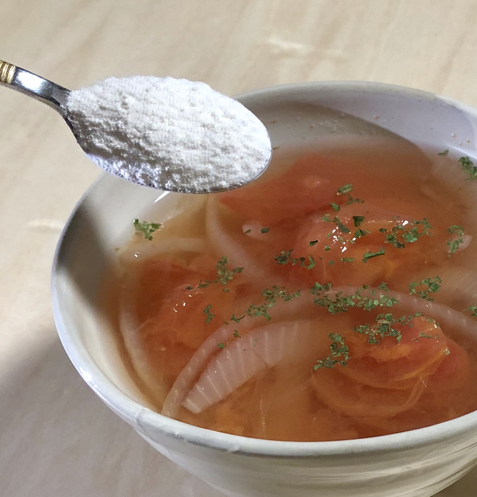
[request] How long is the white powder physically? Round it. Tell me briefly.
[reply] Around 5 centimeters long.
